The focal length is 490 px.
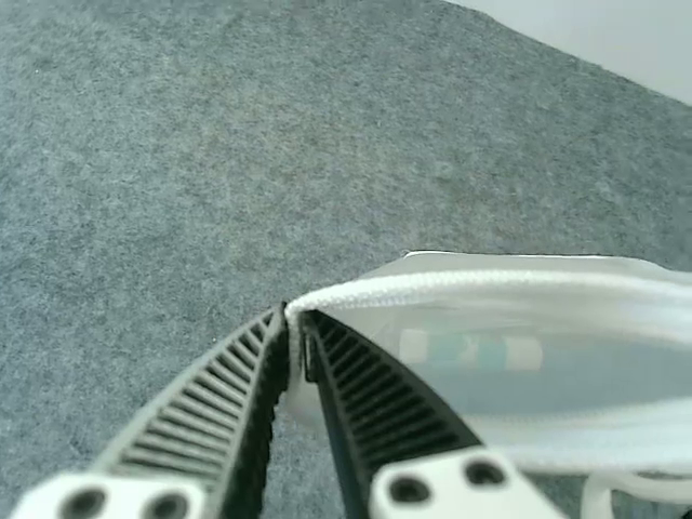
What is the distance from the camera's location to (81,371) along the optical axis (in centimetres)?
28.0

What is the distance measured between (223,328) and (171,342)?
0.03 meters

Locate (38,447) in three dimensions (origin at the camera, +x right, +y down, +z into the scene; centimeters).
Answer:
(-16.5, 9.9, 26.2)

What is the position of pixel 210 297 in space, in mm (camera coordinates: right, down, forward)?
(-83, 22, 302)

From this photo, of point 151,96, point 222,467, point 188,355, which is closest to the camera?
point 222,467

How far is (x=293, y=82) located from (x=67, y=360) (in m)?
0.25

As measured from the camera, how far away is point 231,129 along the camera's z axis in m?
0.35

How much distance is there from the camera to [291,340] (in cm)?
13.1

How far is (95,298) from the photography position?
297 mm

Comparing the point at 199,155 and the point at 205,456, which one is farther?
the point at 199,155

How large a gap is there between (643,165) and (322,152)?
0.25 meters

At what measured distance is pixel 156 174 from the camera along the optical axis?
1.096 feet

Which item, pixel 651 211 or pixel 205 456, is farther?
pixel 651 211

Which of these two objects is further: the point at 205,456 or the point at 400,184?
the point at 400,184

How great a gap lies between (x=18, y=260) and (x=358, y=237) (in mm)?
213

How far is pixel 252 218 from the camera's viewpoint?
32.6 cm

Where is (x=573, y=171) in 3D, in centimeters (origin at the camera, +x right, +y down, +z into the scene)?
(17.2, -6.8, 36.9)

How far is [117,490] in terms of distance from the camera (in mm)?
72

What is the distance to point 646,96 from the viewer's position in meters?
0.41

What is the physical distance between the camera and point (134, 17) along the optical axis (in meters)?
0.39

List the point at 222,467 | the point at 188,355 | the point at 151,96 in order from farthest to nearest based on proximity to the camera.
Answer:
the point at 151,96
the point at 188,355
the point at 222,467

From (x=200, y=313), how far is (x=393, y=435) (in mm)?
231
